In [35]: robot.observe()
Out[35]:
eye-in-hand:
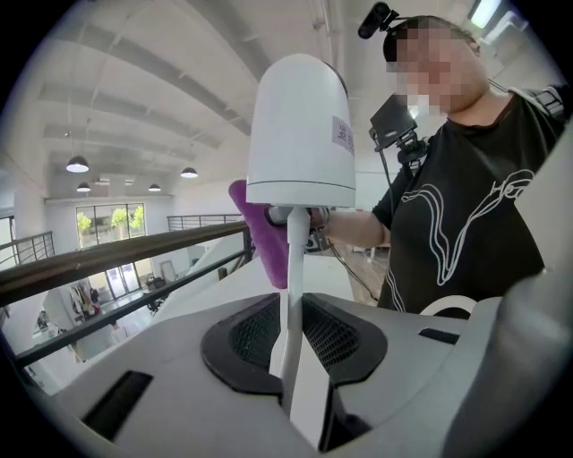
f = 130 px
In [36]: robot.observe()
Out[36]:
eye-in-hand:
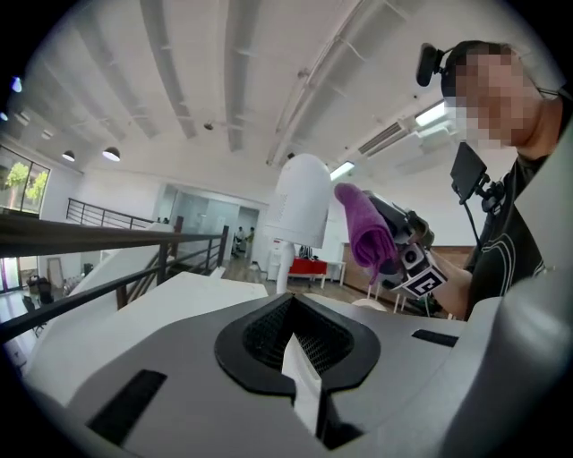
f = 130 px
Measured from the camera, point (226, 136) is 3.21 meters away.
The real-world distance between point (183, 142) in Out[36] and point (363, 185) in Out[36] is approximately 6.35 meters.
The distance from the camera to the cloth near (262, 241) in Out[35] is 0.17 meters.
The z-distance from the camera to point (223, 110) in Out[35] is 2.79 meters.
